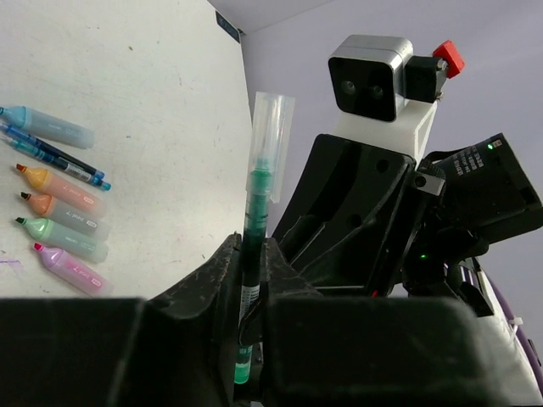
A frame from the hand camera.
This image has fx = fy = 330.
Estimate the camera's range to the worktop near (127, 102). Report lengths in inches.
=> The worktop near (127, 102) sits about 18.6 inches away.
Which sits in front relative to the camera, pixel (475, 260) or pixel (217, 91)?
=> Closer: pixel (475, 260)
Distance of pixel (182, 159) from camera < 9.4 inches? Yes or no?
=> no
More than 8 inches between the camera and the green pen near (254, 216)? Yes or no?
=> no
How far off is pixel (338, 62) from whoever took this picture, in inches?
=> 7.3 inches from the camera.
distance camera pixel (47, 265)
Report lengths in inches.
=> 13.1 inches.
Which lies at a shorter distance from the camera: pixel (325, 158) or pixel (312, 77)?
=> Should be pixel (325, 158).
